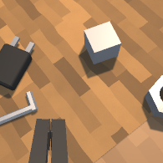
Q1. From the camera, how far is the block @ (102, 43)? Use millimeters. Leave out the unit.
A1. 245

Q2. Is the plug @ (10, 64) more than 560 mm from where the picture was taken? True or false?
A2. false

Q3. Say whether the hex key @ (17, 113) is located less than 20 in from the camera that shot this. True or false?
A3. true

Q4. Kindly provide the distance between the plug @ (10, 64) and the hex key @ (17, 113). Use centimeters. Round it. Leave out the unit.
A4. 6

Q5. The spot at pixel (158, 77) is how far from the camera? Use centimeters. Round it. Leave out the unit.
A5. 26

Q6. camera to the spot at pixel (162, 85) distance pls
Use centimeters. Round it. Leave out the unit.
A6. 24

